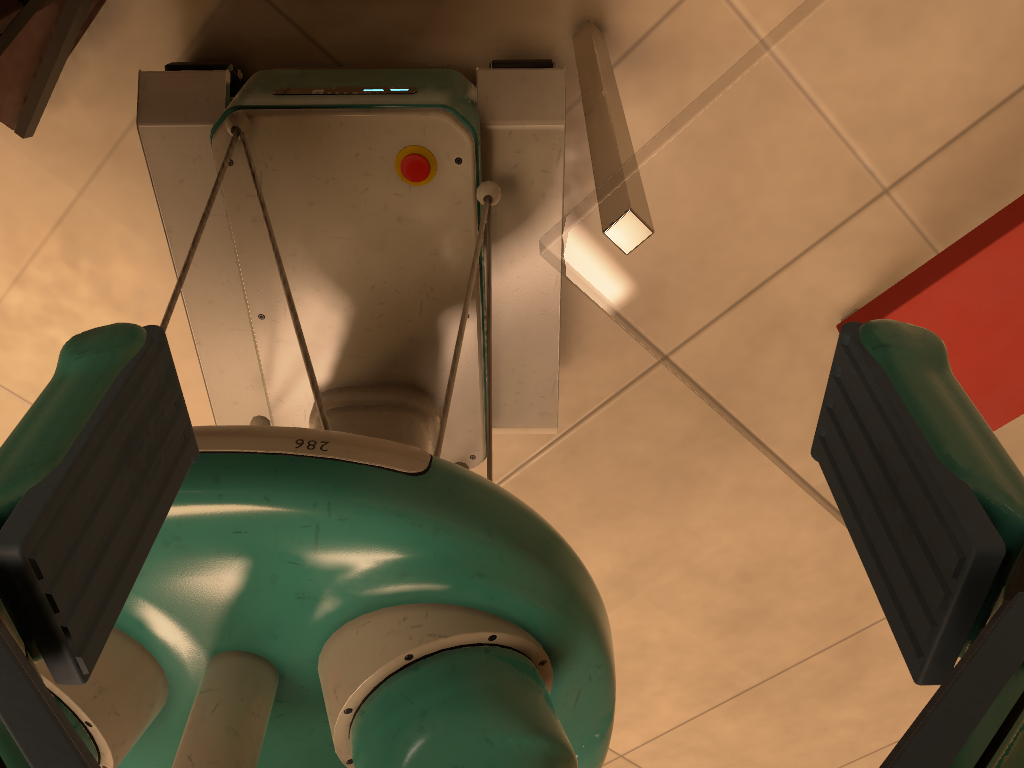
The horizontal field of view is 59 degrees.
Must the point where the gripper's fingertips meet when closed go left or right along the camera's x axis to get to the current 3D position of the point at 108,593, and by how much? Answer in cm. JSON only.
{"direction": "left", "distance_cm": 4.9}

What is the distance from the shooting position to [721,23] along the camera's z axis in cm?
112.5

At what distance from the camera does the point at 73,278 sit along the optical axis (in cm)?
135.2

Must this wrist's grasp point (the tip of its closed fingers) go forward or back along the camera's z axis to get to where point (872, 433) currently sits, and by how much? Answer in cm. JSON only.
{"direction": "back", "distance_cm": 1.8}

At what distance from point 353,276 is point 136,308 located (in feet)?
1.573

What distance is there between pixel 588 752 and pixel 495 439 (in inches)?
33.40

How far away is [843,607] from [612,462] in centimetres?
61.2

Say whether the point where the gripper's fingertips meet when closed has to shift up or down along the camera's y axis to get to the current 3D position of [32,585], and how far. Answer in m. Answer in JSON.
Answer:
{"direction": "down", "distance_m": 0.021}

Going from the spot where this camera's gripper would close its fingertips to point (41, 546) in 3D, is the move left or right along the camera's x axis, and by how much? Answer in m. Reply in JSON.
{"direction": "left", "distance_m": 0.050}

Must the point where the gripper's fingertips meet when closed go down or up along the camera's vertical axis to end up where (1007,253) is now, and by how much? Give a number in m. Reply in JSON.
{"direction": "up", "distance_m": 0.093}

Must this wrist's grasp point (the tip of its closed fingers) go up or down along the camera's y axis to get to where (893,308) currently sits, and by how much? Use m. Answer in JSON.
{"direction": "up", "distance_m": 0.057}

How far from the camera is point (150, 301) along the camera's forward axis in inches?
54.12

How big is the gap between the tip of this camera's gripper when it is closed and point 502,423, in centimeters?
117.7

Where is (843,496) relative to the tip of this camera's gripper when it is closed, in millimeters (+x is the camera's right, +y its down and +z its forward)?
(48, 15, -9)

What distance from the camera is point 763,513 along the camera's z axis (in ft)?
5.348

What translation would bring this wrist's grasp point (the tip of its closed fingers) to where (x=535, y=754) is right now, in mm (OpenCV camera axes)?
(15, 221, 402)

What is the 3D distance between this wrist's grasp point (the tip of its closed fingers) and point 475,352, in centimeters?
102.6

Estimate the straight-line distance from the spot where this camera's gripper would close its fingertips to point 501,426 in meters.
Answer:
1.181

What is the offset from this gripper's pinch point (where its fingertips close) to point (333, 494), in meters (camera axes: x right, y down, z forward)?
(-0.111, 0.069, 0.429)

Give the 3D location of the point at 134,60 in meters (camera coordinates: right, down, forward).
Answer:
(-0.486, -0.416, 1.159)
